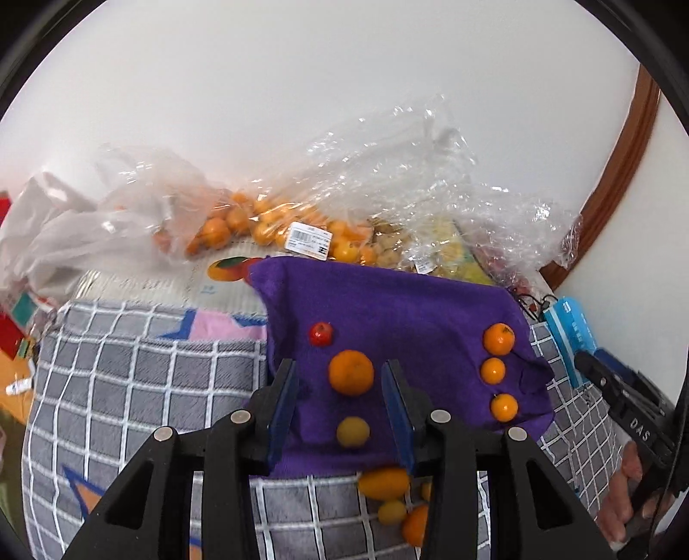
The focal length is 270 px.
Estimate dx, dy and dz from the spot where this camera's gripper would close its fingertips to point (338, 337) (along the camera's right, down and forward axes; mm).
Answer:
(-1, 4, 142)

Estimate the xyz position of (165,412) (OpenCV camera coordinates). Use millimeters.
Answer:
(-151, 98, 179)

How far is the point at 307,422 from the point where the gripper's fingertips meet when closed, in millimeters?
108

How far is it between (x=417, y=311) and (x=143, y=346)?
31.1 centimetres

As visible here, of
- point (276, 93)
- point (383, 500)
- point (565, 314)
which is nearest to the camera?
point (383, 500)

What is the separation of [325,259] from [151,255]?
8.09 inches

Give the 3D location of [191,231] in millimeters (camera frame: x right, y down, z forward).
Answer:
(-148, -68, 231)

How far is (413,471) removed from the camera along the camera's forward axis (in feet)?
0.216

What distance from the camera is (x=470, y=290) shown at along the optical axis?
337mm

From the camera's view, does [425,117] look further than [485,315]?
No

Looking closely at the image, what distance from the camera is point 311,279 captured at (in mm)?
286

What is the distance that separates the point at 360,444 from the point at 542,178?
55.6 cm

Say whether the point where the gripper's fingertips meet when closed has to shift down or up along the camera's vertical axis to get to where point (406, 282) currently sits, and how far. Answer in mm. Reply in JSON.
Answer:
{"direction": "up", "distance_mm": 55}

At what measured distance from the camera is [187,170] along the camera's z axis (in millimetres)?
218

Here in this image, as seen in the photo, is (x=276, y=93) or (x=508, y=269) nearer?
(x=276, y=93)

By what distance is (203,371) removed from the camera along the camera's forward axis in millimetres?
213

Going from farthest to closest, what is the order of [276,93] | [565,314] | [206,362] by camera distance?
[565,314], [276,93], [206,362]

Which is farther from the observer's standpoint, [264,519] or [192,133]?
[192,133]

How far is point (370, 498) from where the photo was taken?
17.8 centimetres

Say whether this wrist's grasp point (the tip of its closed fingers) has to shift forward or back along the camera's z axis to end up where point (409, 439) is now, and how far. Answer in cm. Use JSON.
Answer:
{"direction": "back", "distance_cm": 5.9}

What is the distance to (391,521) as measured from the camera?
15.6 centimetres

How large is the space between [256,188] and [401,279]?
8.90 inches

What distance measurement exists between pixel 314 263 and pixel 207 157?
9.03 inches

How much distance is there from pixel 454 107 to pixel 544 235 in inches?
8.70

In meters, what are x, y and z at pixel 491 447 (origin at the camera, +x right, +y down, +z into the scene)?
(0.048, 0.047, 0.064)

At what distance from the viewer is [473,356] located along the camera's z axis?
0.295 m

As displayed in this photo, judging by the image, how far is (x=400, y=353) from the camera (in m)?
0.277
